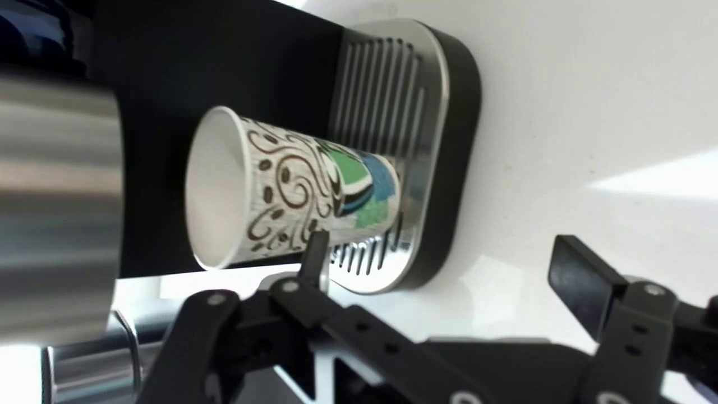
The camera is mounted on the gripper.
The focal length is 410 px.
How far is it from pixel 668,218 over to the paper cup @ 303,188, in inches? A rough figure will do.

~7 in

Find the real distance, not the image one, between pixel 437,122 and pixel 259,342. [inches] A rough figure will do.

~7 in

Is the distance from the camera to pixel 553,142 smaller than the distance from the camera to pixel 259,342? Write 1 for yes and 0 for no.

0

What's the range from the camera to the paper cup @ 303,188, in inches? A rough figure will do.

~8 in

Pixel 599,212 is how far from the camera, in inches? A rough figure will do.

~8 in

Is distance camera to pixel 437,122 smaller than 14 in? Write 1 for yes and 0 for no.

1

